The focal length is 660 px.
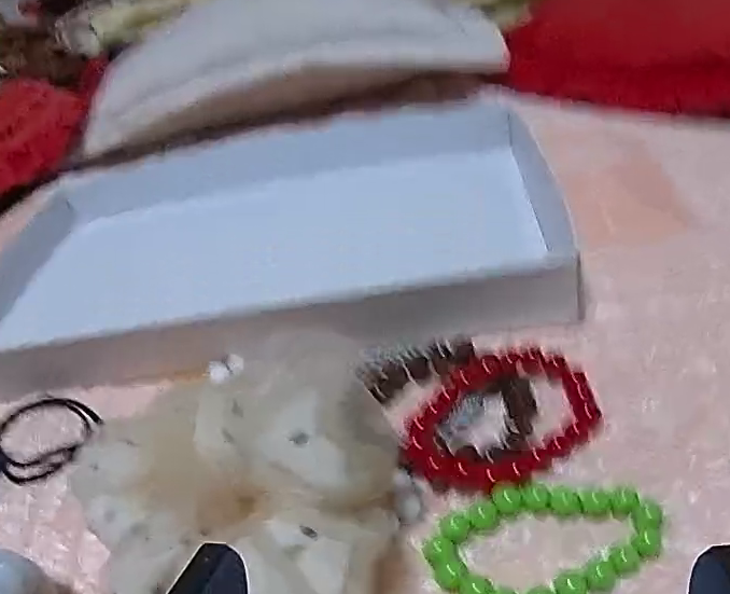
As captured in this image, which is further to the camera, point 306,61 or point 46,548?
point 306,61

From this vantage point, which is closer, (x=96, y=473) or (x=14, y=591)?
(x=14, y=591)

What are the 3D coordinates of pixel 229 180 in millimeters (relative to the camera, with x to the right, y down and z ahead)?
(-95, -82, 455)

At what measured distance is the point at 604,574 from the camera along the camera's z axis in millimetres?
164

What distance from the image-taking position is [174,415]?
0.229 metres

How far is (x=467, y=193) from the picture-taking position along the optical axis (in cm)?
38.8

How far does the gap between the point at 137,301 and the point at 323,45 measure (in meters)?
0.282

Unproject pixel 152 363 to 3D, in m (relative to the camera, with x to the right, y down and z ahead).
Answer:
(-0.096, 0.028, 0.286)

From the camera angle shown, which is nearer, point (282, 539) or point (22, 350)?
point (282, 539)

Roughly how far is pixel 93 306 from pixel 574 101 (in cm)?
38.2

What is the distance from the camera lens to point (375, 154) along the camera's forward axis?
0.442m

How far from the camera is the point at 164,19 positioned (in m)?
0.929

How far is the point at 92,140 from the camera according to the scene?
1.838 ft

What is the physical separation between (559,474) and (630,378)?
0.054 m

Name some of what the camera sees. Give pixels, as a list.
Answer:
- dark brown bead string (418,363)

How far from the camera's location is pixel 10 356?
28.8 centimetres

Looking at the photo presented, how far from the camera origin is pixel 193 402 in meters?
0.232

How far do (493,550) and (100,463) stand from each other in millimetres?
137
